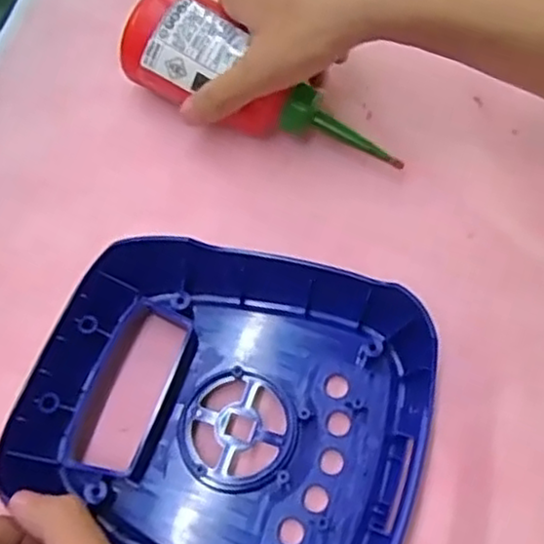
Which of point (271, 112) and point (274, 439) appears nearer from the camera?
point (274, 439)

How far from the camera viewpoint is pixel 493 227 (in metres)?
0.40

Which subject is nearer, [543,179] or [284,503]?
[284,503]

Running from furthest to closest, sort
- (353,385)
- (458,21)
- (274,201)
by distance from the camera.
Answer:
(274,201) > (353,385) > (458,21)

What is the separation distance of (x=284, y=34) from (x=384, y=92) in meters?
0.12

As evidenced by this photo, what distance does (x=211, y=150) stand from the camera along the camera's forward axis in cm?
40.6

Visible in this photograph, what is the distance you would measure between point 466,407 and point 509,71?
169 mm

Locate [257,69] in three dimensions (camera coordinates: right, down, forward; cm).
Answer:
(-0.7, -10.3, 34.7)

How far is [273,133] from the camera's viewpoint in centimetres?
40.9

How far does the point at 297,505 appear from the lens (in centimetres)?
33.3

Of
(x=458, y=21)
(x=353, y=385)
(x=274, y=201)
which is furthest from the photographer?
(x=274, y=201)

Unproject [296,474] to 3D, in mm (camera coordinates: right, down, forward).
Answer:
(12, 95, 336)

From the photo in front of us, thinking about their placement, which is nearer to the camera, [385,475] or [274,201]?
[385,475]

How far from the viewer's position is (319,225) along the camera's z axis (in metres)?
0.40

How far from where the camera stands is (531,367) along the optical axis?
35.5 cm

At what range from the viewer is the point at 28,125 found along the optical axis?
1.357ft

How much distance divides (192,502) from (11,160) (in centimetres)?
21.9

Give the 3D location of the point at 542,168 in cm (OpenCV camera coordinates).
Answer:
(16.5, -6.3, 41.2)

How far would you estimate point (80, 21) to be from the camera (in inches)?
17.60

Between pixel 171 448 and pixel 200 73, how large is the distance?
0.649ft

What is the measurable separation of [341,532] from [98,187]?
0.23 m

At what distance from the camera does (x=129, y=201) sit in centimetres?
40.1

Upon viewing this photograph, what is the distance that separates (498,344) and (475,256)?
0.178ft
